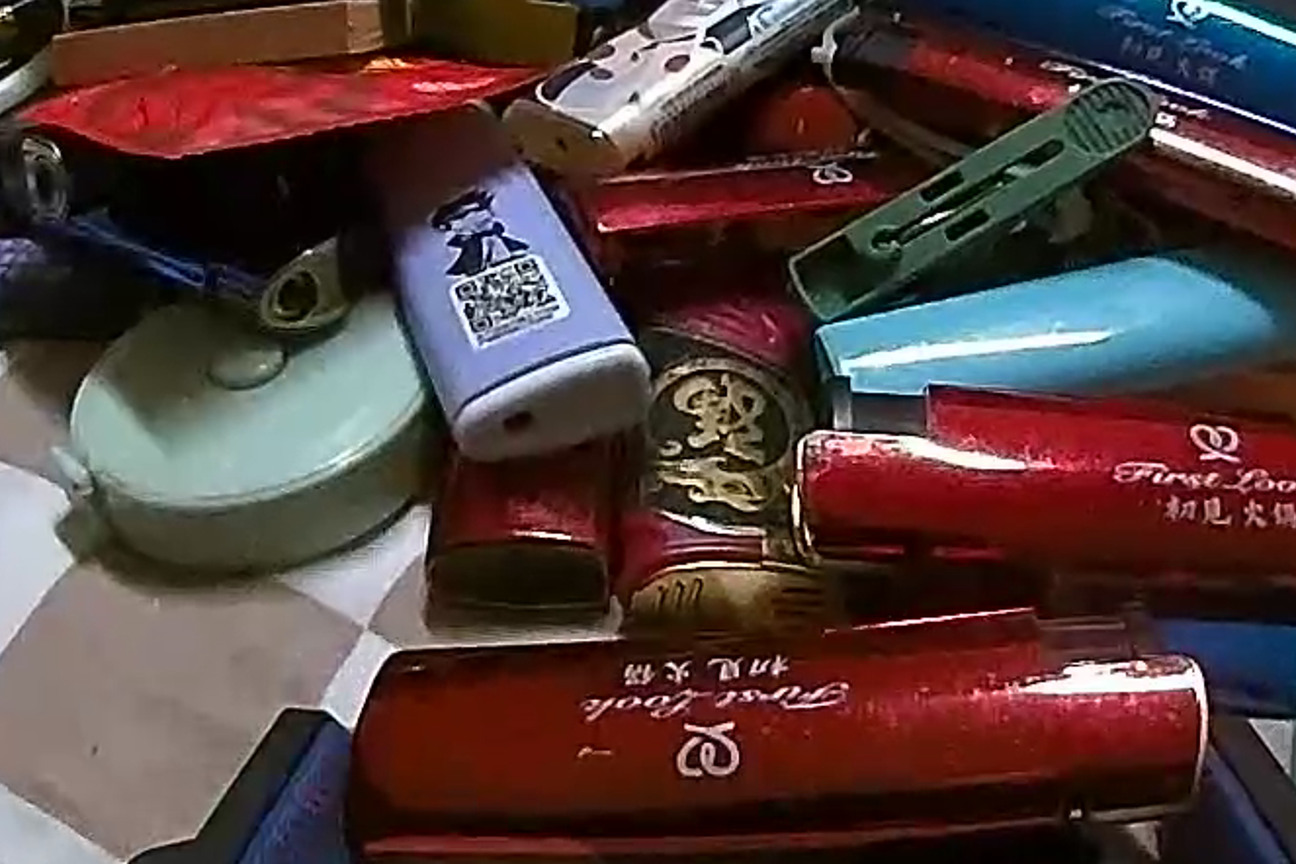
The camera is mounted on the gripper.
1. Which side, left or right, should the arm veer to avoid clipping the red lighter seen at <915, 728>?
left
2. Where would the red lighter seen at <915, 728> land, top or bottom, once the image is given a quarter-turn counterclockwise?
top
